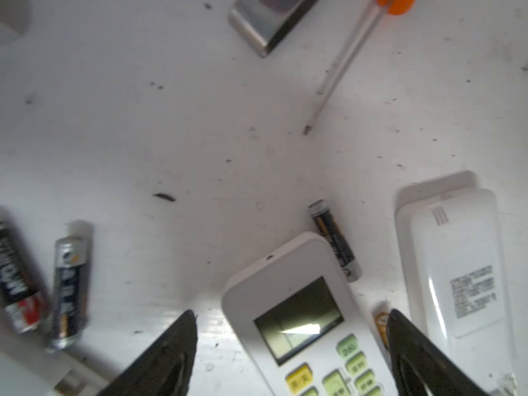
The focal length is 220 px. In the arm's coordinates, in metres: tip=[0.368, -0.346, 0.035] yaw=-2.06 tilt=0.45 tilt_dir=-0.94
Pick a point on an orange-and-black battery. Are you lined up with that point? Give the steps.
Orange-and-black battery: pixel (71, 247)
Going straight down, the gripper lands at: (285, 313)
Offset right in the picture ≈ -0.086 m
Offset up in the picture ≈ 0.030 m
Picture right, in the arm's axes = (cos(yaw), sin(yaw)) = (cos(-2.06), sin(-2.06)) = (-0.470, -0.883)
Picture up, in the arm's axes = (-sin(yaw), cos(yaw)) = (0.883, -0.470)
Move = offset right * picture right + offset up * picture up = -0.086 * (-0.470, -0.883) + 0.030 * (0.883, -0.470) = (0.067, 0.062) m
Target = tip + move = (0.368, -0.346) + (0.067, 0.062) = (0.435, -0.284) m
Distance to move = sqrt(0.067^2 + 0.062^2) = 0.091 m
Lined up (within 0.02 m)? 0.091 >= 0.02, so no
